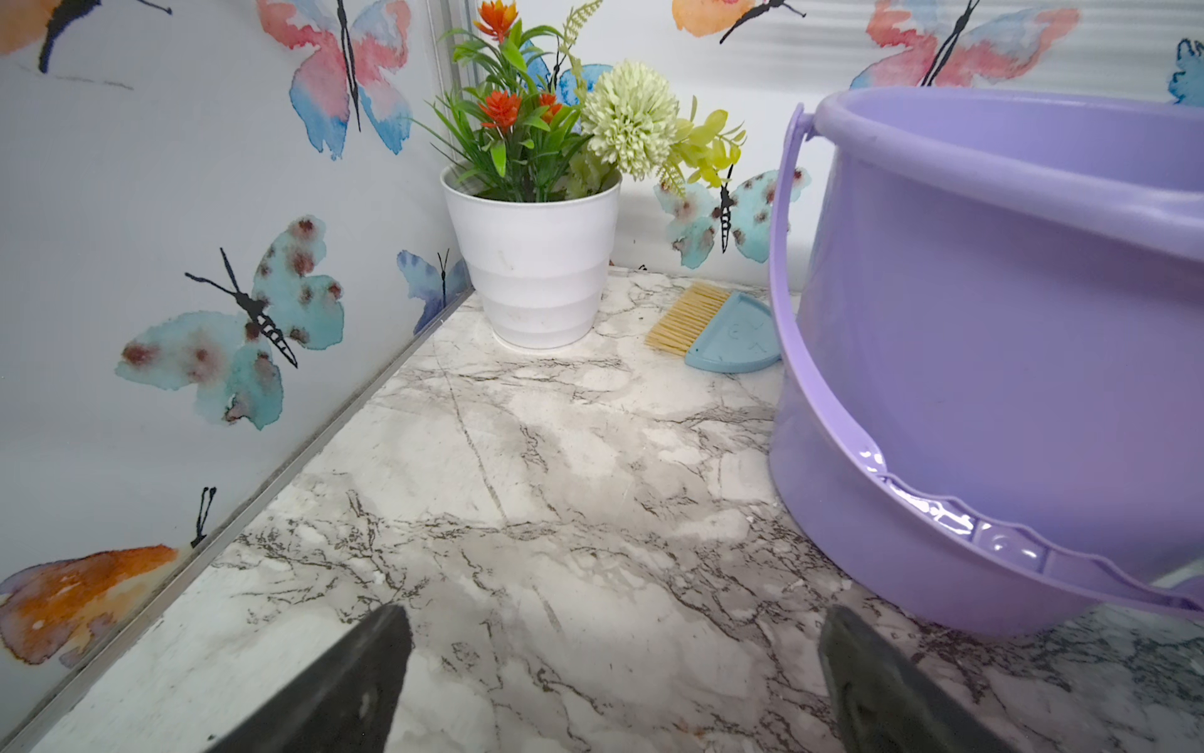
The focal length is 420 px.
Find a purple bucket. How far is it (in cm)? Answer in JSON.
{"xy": [1003, 351], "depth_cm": 11.2}
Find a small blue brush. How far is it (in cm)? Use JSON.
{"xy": [717, 328], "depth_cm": 35.7}
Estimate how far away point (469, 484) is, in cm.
24.4
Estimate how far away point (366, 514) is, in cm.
22.7
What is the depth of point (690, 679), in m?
0.174
